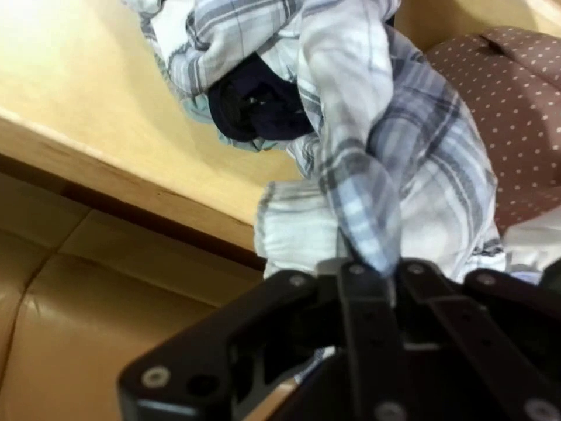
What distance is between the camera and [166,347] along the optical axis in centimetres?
9.4

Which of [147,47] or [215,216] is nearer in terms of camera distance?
[147,47]

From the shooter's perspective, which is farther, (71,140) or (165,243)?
(165,243)

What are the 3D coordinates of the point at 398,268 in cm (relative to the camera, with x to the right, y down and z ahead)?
(3.6, 1.8, 13.2)

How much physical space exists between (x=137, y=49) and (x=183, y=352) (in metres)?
0.58

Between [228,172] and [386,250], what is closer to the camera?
[386,250]

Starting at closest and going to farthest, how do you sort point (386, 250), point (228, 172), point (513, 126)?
1. point (386, 250)
2. point (513, 126)
3. point (228, 172)

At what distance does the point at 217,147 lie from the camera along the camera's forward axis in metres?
0.65

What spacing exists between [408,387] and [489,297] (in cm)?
5.4

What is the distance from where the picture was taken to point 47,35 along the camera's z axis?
22.65 inches

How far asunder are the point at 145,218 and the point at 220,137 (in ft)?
2.47

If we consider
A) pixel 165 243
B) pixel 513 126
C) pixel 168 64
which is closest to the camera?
pixel 513 126

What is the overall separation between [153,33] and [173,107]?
12.5cm

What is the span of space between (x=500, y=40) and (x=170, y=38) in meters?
0.39

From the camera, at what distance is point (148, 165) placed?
2.152 feet

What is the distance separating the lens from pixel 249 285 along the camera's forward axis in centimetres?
112.5

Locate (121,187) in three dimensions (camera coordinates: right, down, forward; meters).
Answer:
(-0.433, -0.062, 1.178)

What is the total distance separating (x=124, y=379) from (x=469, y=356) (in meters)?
0.07

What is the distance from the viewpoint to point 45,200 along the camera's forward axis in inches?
40.52

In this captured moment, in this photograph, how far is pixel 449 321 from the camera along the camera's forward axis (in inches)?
3.75

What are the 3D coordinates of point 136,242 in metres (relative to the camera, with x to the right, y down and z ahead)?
(-0.353, 0.079, 1.056)

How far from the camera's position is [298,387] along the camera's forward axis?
8.6 centimetres

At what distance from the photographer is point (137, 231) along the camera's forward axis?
1.10 m
